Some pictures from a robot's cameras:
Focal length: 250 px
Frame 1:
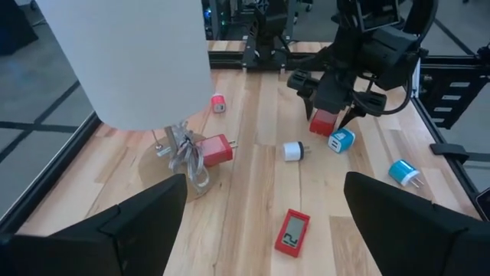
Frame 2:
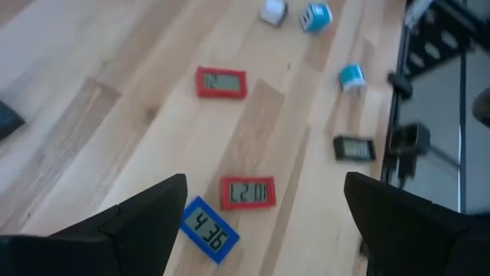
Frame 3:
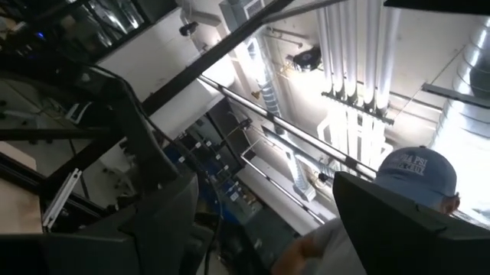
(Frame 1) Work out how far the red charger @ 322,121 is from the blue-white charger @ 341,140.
6.3 cm.
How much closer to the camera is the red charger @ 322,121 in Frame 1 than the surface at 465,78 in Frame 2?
176.3 cm.
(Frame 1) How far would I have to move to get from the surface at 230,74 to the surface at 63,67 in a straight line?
276.8 cm.
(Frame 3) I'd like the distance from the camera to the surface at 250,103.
458.8 cm.
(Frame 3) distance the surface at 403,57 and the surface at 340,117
104.9 cm.
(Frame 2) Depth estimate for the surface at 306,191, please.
32.5 cm.
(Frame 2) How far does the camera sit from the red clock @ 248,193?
28.4 cm.
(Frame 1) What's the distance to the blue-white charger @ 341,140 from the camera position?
47.1 cm.
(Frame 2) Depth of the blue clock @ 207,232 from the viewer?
25.4 cm.
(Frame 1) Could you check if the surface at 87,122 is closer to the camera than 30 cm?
No.
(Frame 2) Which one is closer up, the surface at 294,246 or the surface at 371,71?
The surface at 294,246.
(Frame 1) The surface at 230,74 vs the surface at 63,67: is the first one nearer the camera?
Yes.
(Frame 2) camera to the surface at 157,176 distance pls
26.6 cm.
